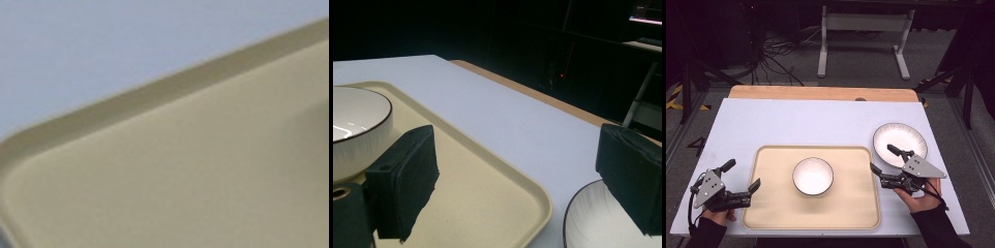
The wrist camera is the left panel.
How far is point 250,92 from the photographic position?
0.931 ft

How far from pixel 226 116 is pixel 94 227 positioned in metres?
0.097

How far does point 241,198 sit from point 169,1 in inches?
9.18

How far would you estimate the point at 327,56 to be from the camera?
0.319 meters

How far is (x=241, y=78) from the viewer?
298 mm

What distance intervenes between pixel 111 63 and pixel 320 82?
0.401 ft

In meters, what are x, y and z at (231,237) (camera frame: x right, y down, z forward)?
(0.025, 0.041, 0.195)

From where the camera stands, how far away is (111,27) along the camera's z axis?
36.4 centimetres

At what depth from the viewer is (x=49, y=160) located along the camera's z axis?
9.15 inches

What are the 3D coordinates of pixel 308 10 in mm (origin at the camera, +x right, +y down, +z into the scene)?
(107, -85, 390)

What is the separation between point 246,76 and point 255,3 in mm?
124

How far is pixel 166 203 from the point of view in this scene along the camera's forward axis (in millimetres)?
210

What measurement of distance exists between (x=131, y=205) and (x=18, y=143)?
61 millimetres

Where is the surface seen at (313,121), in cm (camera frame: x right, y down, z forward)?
(7.3, -0.1, 26.0)

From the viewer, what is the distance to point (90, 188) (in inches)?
8.52

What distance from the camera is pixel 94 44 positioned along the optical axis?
340 mm

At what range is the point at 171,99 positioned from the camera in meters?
0.275
